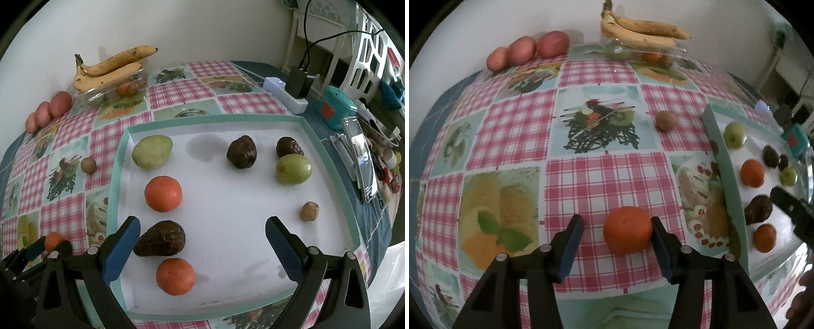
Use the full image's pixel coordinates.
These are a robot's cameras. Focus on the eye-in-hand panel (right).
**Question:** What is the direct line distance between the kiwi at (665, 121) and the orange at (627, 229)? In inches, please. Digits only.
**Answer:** 5.1

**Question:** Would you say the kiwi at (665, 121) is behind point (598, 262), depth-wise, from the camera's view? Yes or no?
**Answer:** yes

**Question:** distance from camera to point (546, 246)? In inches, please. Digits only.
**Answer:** 2.7

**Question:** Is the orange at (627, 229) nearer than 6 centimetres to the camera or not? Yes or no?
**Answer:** no

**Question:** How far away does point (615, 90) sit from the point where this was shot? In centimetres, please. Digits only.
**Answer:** 20.0

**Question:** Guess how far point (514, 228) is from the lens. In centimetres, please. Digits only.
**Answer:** 11.6

